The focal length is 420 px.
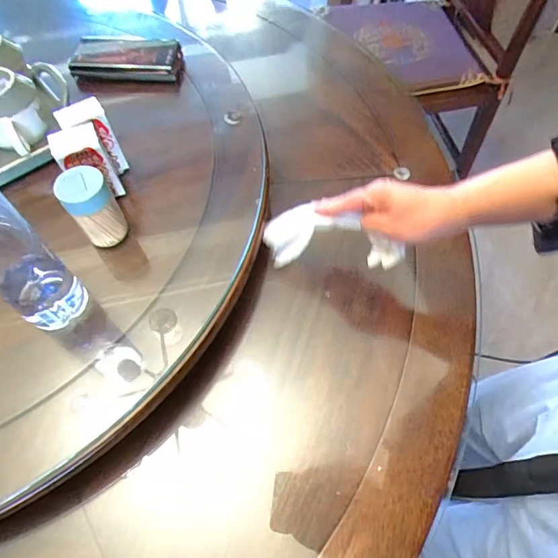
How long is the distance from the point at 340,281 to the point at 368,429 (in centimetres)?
22.0

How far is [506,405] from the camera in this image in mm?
573

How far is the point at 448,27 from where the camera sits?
1.33 meters

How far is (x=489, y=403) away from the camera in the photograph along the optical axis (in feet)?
2.02

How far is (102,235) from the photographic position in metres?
0.47

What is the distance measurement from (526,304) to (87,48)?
1383 millimetres

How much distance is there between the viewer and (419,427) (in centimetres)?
46.6

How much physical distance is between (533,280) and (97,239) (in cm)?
131.9

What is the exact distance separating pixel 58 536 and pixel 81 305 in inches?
9.11

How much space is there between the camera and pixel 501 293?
136.0 centimetres

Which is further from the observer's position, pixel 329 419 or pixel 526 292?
pixel 526 292

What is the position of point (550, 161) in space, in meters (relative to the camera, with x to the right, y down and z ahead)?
(0.242, -0.105, 0.375)

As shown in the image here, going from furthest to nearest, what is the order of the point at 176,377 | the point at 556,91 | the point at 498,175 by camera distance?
1. the point at 556,91
2. the point at 176,377
3. the point at 498,175

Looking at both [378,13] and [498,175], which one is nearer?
[498,175]

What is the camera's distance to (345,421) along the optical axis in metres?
0.47

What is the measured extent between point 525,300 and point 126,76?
130.9cm

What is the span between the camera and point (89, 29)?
749mm

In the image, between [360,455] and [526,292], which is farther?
[526,292]

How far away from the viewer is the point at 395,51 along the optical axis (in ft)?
4.02

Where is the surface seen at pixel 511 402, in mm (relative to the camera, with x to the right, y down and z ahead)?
(313, 166, 567)

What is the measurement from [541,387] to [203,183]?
1.640ft

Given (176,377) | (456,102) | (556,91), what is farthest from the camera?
(556,91)

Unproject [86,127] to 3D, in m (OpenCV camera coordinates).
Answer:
(-0.210, -0.165, 0.458)
